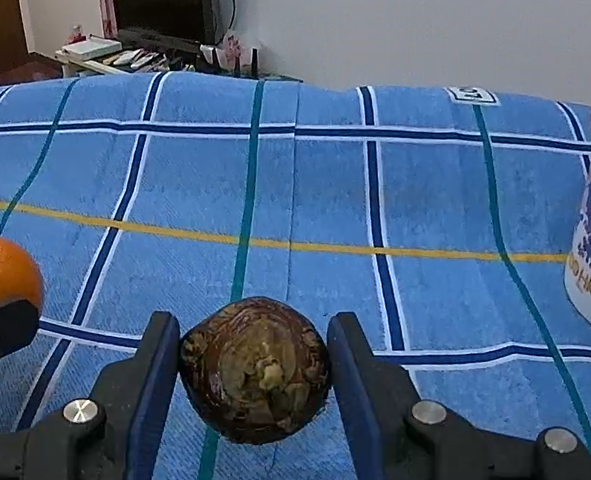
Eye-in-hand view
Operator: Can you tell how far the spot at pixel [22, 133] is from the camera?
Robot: Maybe 0.300 metres.
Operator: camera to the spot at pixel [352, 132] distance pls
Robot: The camera is 0.282 metres from the spot at pixel [352, 132].
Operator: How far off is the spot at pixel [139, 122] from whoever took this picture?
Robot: About 0.297 metres from the camera.
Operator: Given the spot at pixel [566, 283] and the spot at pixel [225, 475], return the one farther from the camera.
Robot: The spot at pixel [566, 283] is farther.
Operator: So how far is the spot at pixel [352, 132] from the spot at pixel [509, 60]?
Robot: Approximately 0.984 metres.
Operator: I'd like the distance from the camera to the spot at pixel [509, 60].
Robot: 1.020 metres from the camera.
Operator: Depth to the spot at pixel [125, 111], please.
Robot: That's 0.303 metres.
